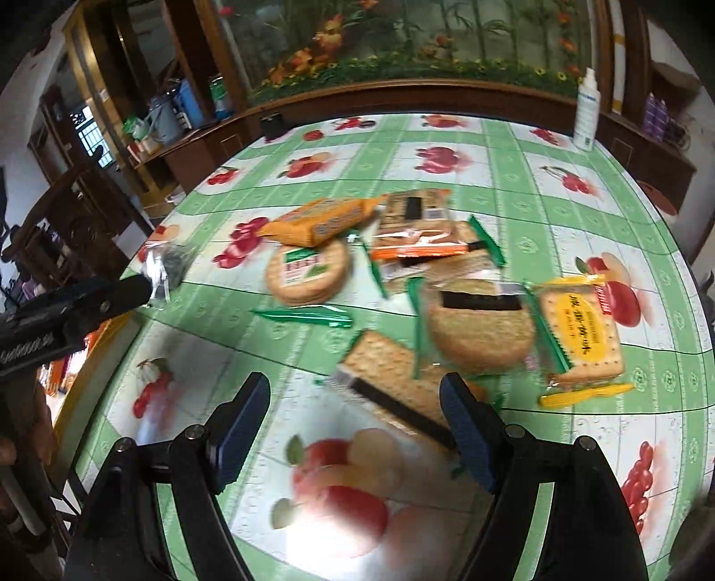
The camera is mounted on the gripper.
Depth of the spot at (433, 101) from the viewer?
88.5 centimeters
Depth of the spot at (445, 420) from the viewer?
13.2 centimeters
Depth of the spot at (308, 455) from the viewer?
15.2 centimeters
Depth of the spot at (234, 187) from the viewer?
41.3 centimeters
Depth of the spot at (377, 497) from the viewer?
12.9 centimeters
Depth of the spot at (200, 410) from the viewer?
18.1 centimeters
